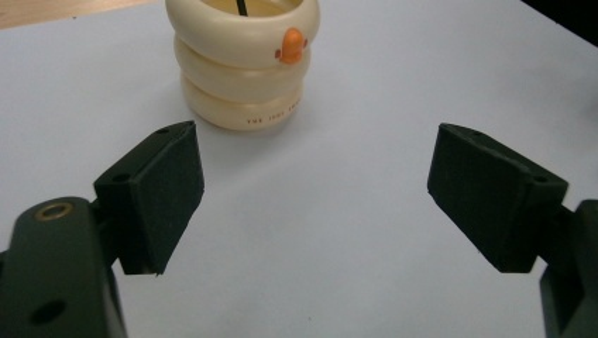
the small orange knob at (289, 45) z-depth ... 18.6 centimeters
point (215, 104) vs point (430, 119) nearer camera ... point (215, 104)
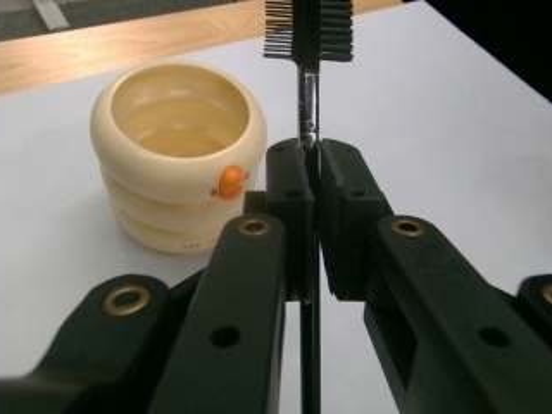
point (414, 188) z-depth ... 35.9 centimeters
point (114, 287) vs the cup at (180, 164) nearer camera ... point (114, 287)
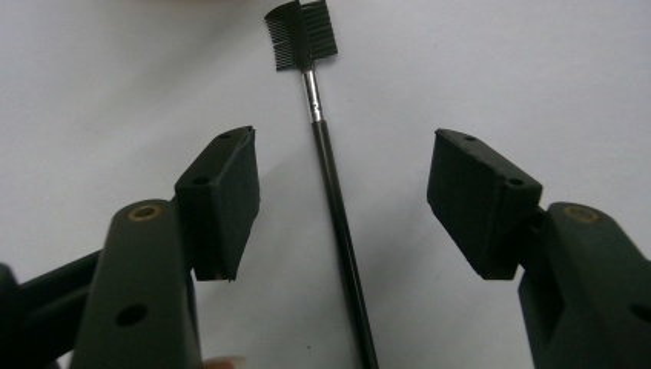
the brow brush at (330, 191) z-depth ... 13.1 centimeters
